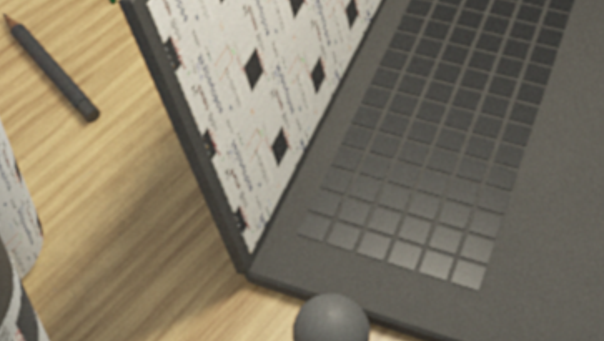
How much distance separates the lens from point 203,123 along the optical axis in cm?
51.0

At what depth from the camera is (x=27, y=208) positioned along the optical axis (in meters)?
0.580

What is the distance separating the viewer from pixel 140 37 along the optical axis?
0.454 m

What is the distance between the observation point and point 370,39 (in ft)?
2.305

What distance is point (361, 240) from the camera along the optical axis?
0.595m

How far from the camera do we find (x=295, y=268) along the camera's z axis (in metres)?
0.585

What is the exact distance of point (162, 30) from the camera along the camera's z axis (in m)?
0.462
